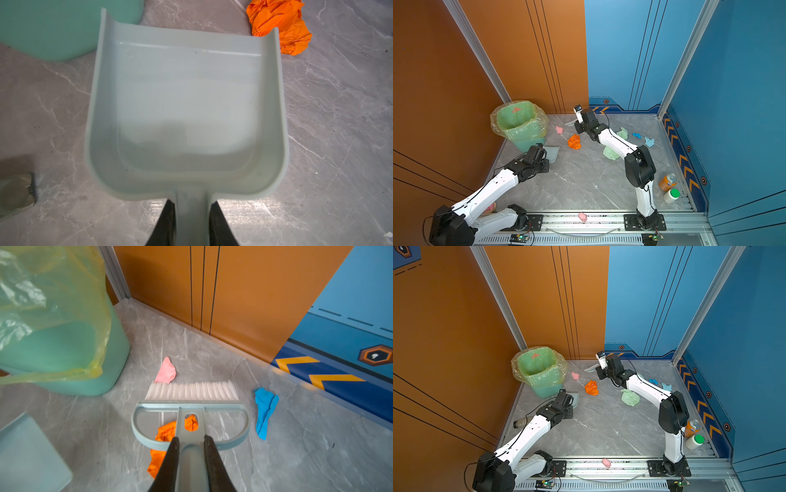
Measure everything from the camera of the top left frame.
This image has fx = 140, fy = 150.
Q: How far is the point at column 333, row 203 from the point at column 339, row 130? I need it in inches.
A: It's about 3.9 inches.
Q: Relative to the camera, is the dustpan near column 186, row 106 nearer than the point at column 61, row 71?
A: Yes
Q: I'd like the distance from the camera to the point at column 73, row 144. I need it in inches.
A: The depth is 7.6 inches.
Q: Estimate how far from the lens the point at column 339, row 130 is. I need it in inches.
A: It's about 8.1 inches away.
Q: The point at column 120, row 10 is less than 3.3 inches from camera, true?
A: No
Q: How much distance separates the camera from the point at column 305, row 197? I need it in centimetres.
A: Maybe 19.6 centimetres.
